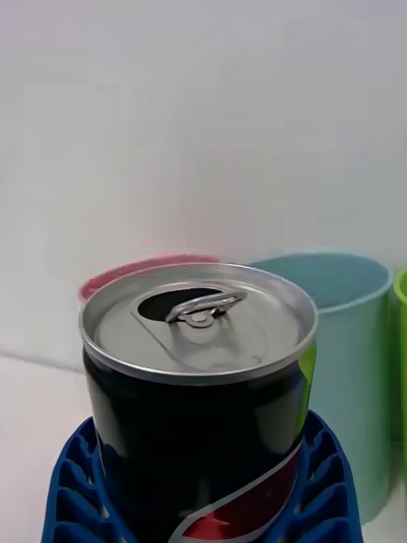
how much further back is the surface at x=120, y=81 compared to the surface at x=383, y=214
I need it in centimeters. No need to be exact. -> Estimated 10cm.
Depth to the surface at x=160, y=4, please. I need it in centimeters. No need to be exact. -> It's roughly 43cm from the lens.
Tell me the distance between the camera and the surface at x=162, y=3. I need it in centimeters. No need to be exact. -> I'd say 43cm.
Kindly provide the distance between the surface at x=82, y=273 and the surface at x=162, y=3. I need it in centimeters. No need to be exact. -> 39cm
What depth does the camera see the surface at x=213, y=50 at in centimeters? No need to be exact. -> Somewhere near 42cm.
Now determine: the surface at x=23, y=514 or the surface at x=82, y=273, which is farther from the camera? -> Farther: the surface at x=82, y=273
